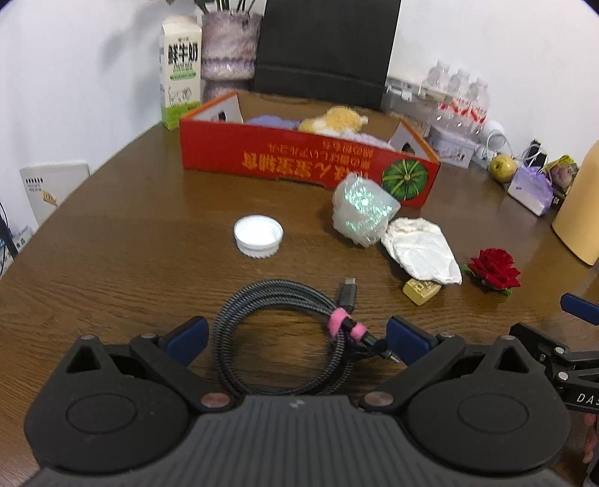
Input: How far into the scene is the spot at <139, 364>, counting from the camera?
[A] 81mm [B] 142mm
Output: [A] 81mm
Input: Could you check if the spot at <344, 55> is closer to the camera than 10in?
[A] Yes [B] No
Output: [B] No
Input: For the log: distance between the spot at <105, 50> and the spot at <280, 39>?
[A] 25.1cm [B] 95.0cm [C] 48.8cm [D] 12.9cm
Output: [C] 48.8cm
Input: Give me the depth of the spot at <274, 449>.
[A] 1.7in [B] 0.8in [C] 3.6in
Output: [A] 1.7in
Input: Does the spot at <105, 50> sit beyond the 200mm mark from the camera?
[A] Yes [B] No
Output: [A] Yes
